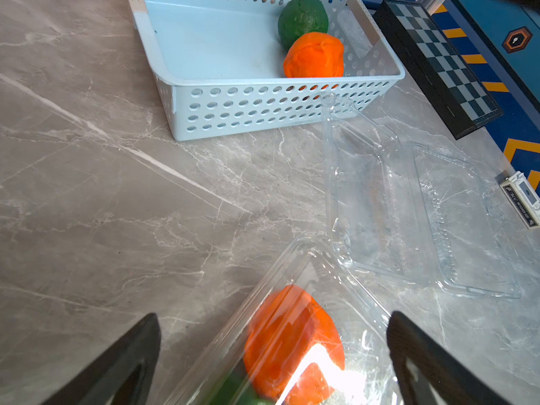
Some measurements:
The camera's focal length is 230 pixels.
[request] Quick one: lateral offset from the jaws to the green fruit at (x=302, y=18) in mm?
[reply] Roughly 34 mm right for the green fruit at (x=302, y=18).
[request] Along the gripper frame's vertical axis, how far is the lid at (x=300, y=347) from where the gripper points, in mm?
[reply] In gripper coordinates, the vertical correction needed to align with the lid at (x=300, y=347) is 69 mm down.
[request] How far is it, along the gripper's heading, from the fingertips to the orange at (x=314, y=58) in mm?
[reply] Something like 250 mm.
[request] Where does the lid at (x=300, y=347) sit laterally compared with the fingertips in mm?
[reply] Best guess: 15 mm right.
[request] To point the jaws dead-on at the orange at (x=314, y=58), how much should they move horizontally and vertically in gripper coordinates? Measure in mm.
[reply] The in-plane displacement from the gripper axis to the orange at (x=314, y=58) amounts to 44 mm right and 97 mm up.
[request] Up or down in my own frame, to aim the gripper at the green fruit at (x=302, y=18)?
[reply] In the gripper's own frame, the vertical direction toward the green fruit at (x=302, y=18) is up.
